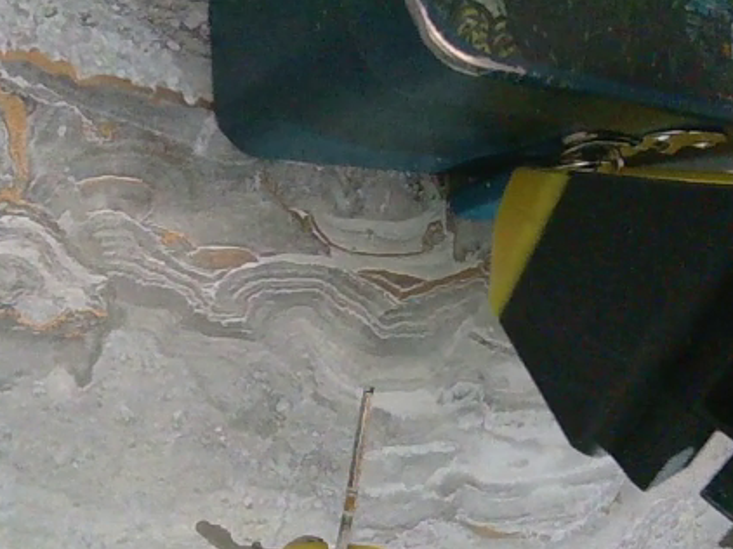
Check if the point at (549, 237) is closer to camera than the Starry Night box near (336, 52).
No
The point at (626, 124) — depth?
Roughly 143 millimetres
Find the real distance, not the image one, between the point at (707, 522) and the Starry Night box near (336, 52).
Roughly 250 millimetres
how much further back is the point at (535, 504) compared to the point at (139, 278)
Roughly 68 millimetres
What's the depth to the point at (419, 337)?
Roughly 193 millimetres
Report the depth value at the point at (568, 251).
Roughly 142 millimetres
